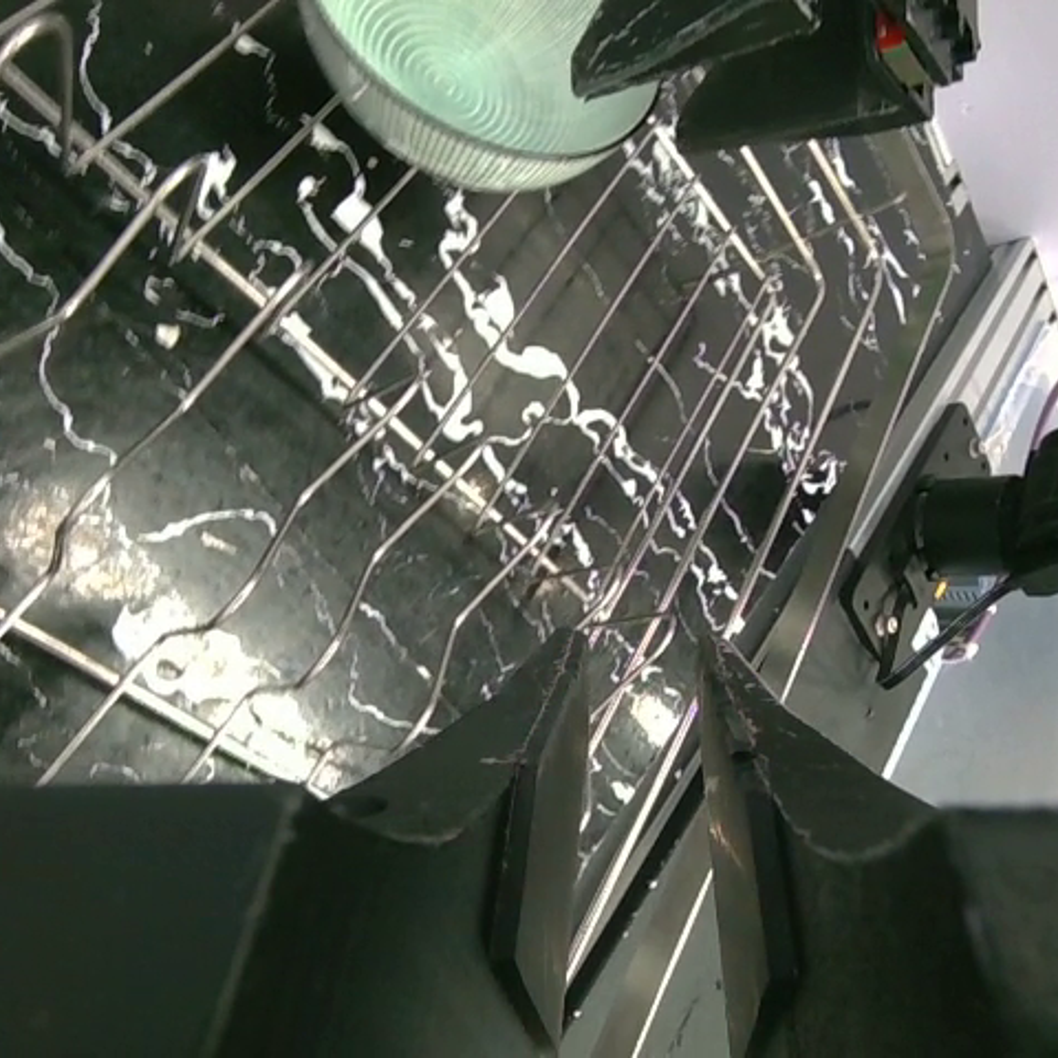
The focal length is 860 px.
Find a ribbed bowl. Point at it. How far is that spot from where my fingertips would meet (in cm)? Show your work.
Where the fingertips would meet: at (646, 648), depth ≈ 14.9 cm
Ribbed bowl: at (481, 91), depth ≈ 29.9 cm
Forward = object depth - fingertip depth = 29.9 - 14.9 = 15.0 cm
Right of the fingertips ≈ -6.0 cm
Down from the fingertips ≈ -17.6 cm
Distance = √(forward² + right² + down²) = √(15.0² + (-6.0)² + (-17.6)²) = 23.9 cm
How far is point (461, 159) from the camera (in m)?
0.248
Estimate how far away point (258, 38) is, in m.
0.280
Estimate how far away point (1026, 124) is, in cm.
65.7
